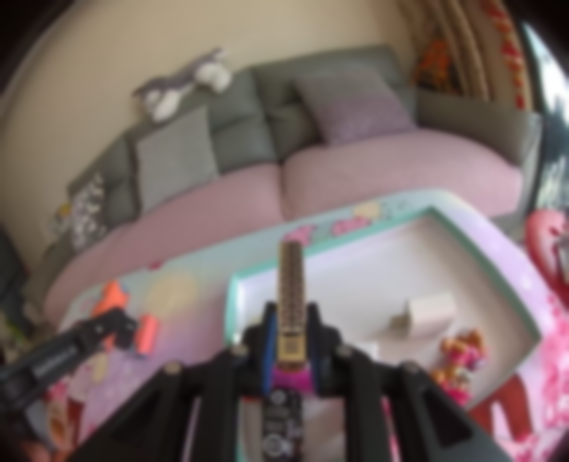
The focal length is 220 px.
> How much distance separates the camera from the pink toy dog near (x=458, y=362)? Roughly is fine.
Maybe 11 cm.
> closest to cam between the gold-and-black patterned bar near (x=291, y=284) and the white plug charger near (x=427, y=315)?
The gold-and-black patterned bar is nearer.
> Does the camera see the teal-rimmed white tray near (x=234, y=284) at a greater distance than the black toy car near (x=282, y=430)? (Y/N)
Y
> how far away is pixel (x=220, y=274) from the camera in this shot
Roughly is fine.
Estimated at 33 cm.
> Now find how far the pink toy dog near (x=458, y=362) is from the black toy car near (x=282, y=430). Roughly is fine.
Around 14 cm.
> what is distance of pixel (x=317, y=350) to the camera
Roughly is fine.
The camera is 8 cm from pixel (x=317, y=350).
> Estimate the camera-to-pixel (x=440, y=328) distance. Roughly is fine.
Estimated at 15 cm.
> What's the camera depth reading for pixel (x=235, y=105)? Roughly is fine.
Its depth is about 82 cm.
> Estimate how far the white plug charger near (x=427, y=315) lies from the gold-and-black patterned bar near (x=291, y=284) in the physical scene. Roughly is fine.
Somewhere around 12 cm.
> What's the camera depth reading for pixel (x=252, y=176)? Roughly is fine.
About 73 cm from the camera.
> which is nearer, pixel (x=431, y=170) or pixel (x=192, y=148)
Pixel (x=431, y=170) is in front.
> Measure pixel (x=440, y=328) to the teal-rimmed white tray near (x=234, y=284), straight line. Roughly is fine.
Approximately 24 cm.
